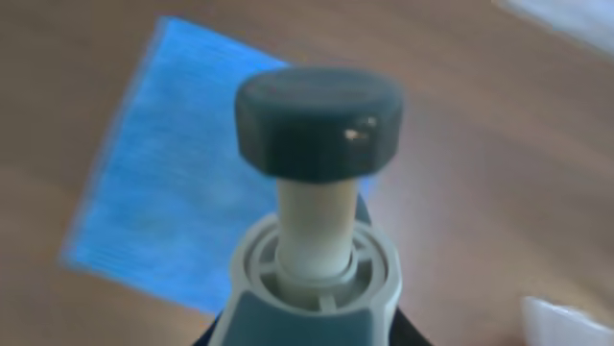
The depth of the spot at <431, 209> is 0.383 meters.
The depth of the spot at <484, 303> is 0.394 meters.
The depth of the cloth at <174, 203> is 0.353 meters.
